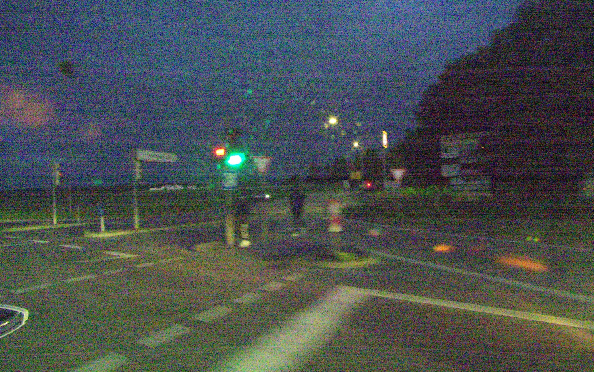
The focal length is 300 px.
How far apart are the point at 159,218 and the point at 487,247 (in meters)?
21.8

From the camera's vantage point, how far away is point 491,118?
2358 centimetres

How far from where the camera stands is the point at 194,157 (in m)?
16.8

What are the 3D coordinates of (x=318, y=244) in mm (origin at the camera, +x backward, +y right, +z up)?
(-9463, 672, -1565)

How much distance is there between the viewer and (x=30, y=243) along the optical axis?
11.0 metres

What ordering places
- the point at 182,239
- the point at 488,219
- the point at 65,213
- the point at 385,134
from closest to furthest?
the point at 182,239, the point at 488,219, the point at 65,213, the point at 385,134

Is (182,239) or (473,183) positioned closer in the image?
(182,239)

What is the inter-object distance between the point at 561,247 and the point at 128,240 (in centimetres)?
1414

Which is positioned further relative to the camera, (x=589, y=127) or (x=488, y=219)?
(x=589, y=127)

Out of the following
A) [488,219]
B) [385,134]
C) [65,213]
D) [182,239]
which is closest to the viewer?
[182,239]

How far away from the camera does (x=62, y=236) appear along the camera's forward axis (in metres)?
12.8

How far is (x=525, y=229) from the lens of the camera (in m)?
11.3

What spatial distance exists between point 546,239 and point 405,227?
17.3 feet

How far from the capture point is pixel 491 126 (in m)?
22.5

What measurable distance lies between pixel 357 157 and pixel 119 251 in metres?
46.9

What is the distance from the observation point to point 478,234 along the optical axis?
10800 millimetres

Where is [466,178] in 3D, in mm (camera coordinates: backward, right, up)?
(-22496, 12491, 940)

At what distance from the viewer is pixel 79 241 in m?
11.2

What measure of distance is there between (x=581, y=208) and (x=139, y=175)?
871 inches

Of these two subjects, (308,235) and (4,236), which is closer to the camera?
(308,235)

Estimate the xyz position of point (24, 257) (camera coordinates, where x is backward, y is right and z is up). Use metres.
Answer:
(-8.26, -7.41, -1.72)

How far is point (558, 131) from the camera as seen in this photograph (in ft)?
52.5

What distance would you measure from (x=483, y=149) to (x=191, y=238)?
22689 millimetres
